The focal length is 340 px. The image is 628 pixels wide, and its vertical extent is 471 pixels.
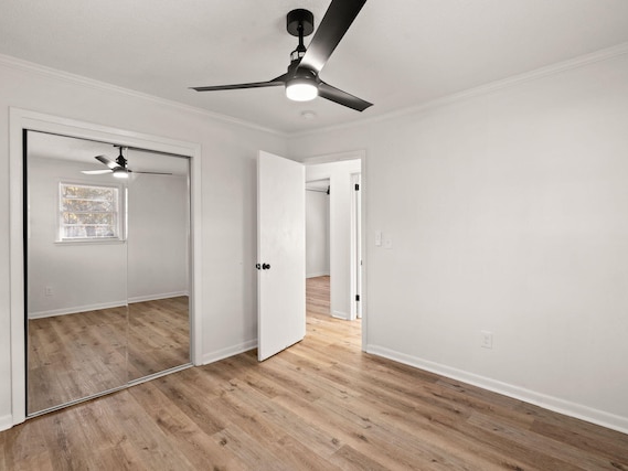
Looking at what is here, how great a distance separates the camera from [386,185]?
3380 millimetres

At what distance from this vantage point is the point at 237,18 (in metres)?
1.80

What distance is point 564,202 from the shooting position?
2395 millimetres

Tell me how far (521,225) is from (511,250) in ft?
0.69

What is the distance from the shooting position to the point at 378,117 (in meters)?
3.39

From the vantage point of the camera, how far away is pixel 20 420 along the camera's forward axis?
7.41ft

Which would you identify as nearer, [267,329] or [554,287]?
[554,287]

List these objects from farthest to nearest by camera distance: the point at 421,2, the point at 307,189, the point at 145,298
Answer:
1. the point at 307,189
2. the point at 145,298
3. the point at 421,2

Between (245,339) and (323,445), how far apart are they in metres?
1.80

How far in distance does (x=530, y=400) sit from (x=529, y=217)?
4.53 ft

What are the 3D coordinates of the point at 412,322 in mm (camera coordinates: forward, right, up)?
(3232, 946, -839)

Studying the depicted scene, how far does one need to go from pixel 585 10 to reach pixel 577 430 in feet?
8.24

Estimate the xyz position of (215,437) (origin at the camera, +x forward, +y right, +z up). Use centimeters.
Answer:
(214, -62, -129)

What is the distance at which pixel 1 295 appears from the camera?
2.21 meters

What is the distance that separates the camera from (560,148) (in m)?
2.41

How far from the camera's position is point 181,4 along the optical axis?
170 cm

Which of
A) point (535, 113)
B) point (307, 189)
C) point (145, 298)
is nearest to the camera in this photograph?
point (535, 113)

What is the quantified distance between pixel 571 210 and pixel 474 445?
5.61 feet

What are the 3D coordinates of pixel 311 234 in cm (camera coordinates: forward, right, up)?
(897, -6, 3)

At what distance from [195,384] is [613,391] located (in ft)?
10.1

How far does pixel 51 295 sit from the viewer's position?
2.48m
